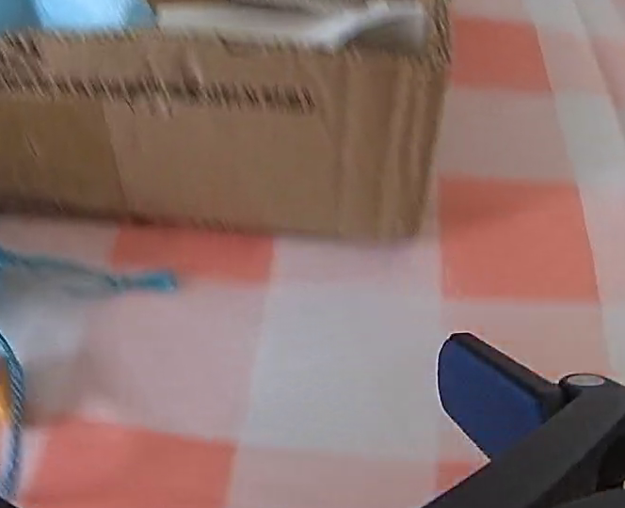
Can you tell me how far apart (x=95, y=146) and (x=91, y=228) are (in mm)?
40

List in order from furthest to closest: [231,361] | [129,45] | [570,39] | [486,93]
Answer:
1. [570,39]
2. [486,93]
3. [231,361]
4. [129,45]

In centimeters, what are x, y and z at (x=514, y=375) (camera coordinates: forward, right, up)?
(12.3, 3.7, -2.3)

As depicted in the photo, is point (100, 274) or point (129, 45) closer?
point (129, 45)

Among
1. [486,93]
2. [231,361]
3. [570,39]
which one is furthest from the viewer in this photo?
[570,39]

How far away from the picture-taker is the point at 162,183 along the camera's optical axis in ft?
0.716

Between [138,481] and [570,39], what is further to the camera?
[570,39]

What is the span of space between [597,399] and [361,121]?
114 mm

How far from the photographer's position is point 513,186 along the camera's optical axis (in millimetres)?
255

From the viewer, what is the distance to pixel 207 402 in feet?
0.660

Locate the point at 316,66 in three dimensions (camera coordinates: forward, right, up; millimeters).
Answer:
(177, 2, 48)

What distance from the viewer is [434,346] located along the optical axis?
0.213m

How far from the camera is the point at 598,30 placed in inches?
12.89

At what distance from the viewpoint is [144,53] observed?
179mm

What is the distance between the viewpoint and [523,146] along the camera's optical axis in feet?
0.884

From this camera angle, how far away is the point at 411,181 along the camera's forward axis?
0.207 meters

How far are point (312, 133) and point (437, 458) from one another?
9.8 centimetres

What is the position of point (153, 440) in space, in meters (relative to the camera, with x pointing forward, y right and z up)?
(0.192, -0.044, -0.054)

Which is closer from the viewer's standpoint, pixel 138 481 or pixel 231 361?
pixel 138 481

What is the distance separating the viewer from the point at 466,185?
25.5 centimetres

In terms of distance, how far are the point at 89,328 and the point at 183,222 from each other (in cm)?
4.8

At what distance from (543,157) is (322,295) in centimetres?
10.9

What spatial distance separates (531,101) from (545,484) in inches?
9.40
